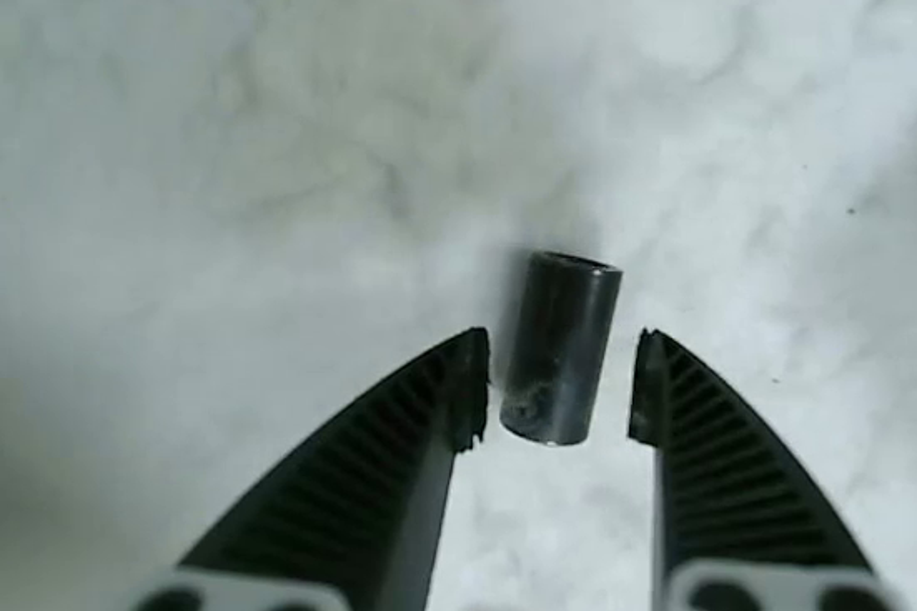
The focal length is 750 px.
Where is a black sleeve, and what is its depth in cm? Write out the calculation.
Location: (560, 343)
Edges: (536, 442), (576, 257)
Span in the image = √((576 - 536)² + (442 - 257)²) = 189 px
Actual span ≈ 3.5 cm
Depth = focal length · actual span / span in the image = 750 · 3.5 / 189 = 13.9 cm
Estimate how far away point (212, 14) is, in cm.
13.1
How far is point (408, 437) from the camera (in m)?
0.107
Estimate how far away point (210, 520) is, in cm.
13.9
